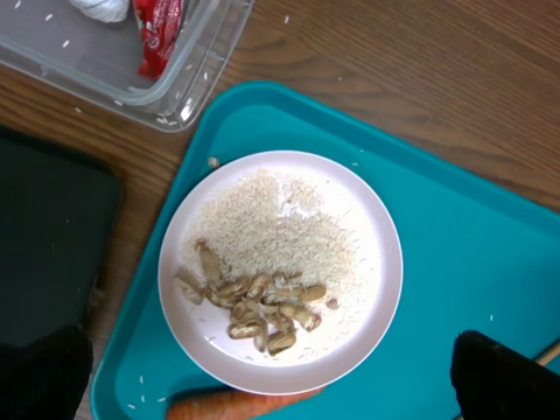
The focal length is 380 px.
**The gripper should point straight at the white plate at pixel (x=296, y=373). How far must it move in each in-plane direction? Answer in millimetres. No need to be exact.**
19 millimeters right; 175 millimeters down.

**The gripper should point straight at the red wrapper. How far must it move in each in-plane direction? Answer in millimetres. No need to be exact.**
76 millimeters left; 63 millimeters up.

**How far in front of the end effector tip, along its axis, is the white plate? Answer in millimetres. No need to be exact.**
About 142 millimeters.

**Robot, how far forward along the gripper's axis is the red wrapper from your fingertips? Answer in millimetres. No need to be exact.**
About 200 millimeters.

